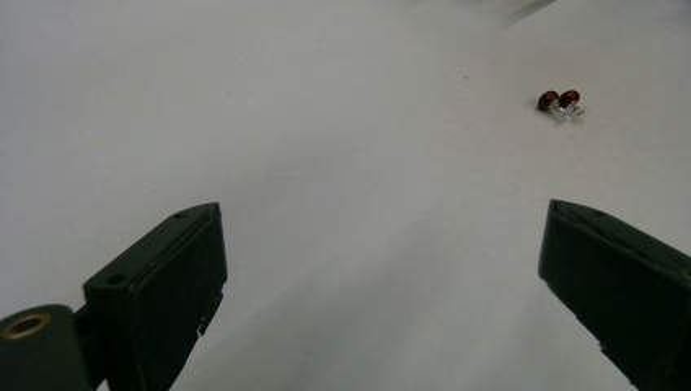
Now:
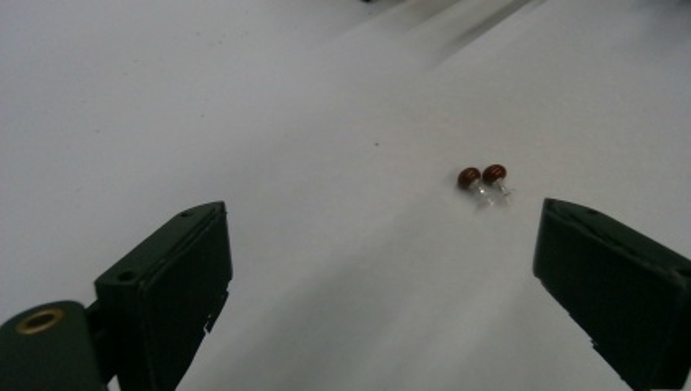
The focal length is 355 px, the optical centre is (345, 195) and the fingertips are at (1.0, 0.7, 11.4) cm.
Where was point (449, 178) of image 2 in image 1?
[530, 101]
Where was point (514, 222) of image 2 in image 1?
[589, 133]
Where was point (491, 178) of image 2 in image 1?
[566, 100]
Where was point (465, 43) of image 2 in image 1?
[531, 12]
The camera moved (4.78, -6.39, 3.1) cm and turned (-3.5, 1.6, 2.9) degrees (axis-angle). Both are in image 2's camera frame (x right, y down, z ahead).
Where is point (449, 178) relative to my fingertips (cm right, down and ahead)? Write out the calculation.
Match in image 1: (530, 101)
Lens distortion: small
Corrected for the turn = (530, 101) rotated by (3.5, -1.6, -2.9) degrees = (515, 70)
Shift in y = 70 - 178 = -108 px
Pixels from centre = 70 - 195 = -125 px
Depth = (focal length * move down - pixels from centre * move ahead) / shift = (355 * (-6.39) - (-125) * 3.1) / (-108) = (-2268.45 - (-387.5)) / (-108) = -1880.95 / (-108) = 17.4 cm
Right of the camera = (x - centre x) * depth / focal length = (449 - 345) * 17.4 / 355 = 5.1 cm
Down from the camera = (y - centre y) * depth / focal length = (178 - 195) * 17.4 / 355 = -0.8 cm
From the fingertips = (right, down, depth) - fingertips = (5.1, -0.8, 17.4) - (1.0, 0.7, 11.4) = (4.1, -1.5, 6.0) cm
If I closed now, would that point be between the fingertips? no
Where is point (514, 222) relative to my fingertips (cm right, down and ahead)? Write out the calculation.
Match in image 1: (589, 133)
Lens distortion: small
Corrected for the turn = (589, 133) rotated by (3.5, -1.6, -2.9) degrees = (574, 100)
Shift in y = 100 - 222 = -122 px
Pixels from centre = 100 - 195 = -95 px
Depth = (focal length * move down - pixels from centre * move ahead) / shift = (355 * (-6.39) - (-95) * 3.1) / (-122) = (-2268.45 - (-294.5)) / (-122) = -1973.95 / (-122) = 16.2 cm
Right of the camera = (x - centre x) * depth / focal length = (514 - 345) * 16.2 / 355 = 7.7 cm
Down from the camera = (y - centre y) * depth / focal length = (222 - 195) * 16.2 / 355 = 1.2 cm
From the fingertips = (right, down, depth) - fingertips = (7.7, 1.2, 16.2) - (1.0, 0.7, 11.4) = (6.7, 0.5, 4.8) cm
If I closed now, would that point be between the fingertips? no
